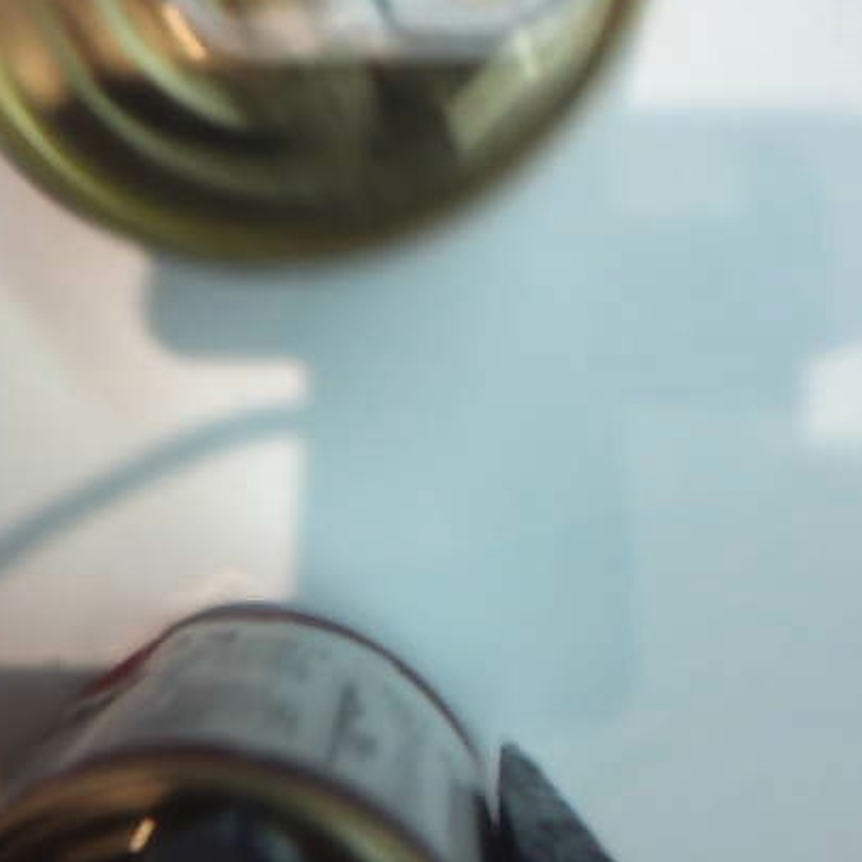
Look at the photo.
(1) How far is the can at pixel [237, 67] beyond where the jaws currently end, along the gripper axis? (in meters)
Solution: Approx. 0.012 m.
